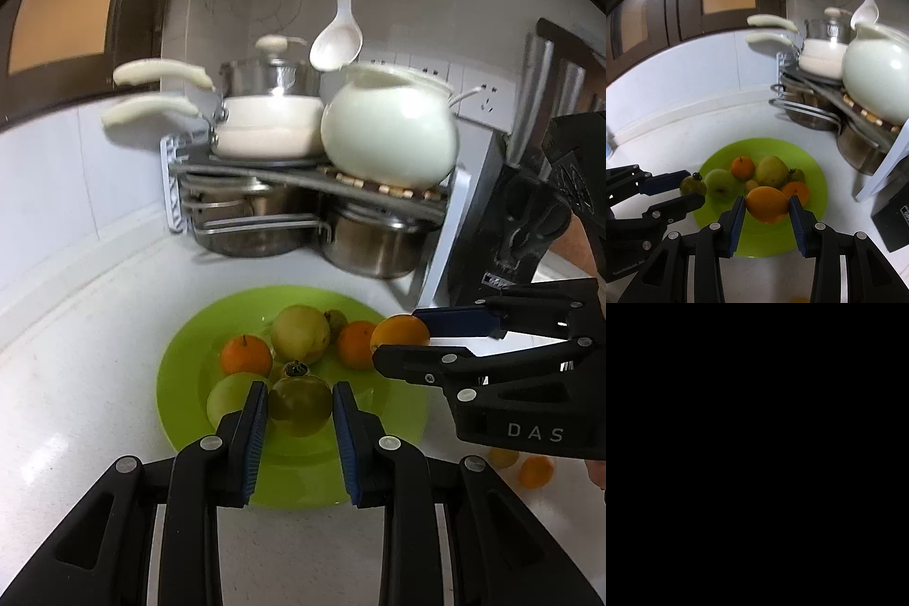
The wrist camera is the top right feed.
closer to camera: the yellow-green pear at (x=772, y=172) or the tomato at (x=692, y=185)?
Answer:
tomato
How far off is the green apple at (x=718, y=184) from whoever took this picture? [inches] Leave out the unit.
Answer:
8
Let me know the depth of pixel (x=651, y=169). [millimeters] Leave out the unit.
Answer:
289
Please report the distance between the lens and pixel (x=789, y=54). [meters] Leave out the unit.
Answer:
0.35
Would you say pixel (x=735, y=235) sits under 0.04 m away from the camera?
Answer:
no
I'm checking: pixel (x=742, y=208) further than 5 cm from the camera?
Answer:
yes
